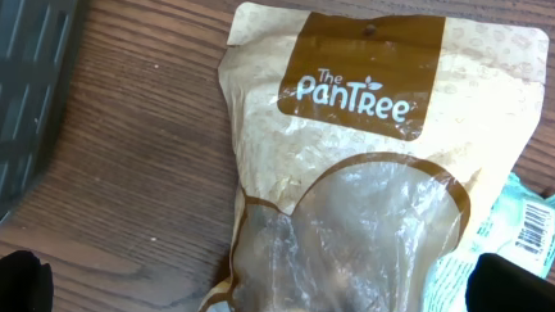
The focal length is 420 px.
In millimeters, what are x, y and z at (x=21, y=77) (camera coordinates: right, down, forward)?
(-109, -33, 167)

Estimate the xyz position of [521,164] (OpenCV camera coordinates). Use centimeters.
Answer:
(14.0, 0.5, 25.1)

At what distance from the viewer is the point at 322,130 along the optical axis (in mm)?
205

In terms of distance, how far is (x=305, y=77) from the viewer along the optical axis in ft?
0.685

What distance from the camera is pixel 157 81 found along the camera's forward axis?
0.245m

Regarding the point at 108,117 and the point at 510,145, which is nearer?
the point at 510,145

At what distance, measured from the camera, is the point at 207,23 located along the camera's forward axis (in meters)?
0.241

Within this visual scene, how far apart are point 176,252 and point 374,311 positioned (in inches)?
4.88

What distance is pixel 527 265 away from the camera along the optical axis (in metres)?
0.229

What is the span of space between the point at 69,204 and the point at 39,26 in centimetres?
12.5

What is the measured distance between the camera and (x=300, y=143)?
8.13 inches

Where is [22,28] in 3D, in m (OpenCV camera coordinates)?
(-0.102, -0.051, 0.155)

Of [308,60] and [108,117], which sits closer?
[308,60]

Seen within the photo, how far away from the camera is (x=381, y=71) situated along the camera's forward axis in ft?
0.658

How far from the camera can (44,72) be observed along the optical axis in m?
0.186

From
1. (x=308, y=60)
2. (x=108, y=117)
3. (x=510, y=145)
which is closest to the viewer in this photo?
(x=510, y=145)

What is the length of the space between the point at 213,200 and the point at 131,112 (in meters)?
0.074

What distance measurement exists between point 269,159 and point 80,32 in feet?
0.451

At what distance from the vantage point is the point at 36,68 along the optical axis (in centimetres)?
17.8

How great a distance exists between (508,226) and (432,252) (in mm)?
61

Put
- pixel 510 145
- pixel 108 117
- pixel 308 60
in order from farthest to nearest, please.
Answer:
pixel 108 117
pixel 308 60
pixel 510 145

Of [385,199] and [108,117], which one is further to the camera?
[108,117]
